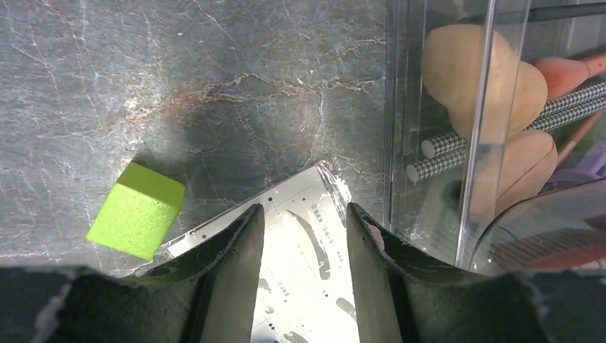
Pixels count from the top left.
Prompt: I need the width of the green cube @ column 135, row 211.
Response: 2.4cm wide.

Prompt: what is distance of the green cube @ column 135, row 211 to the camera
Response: It's about 11.1cm away.

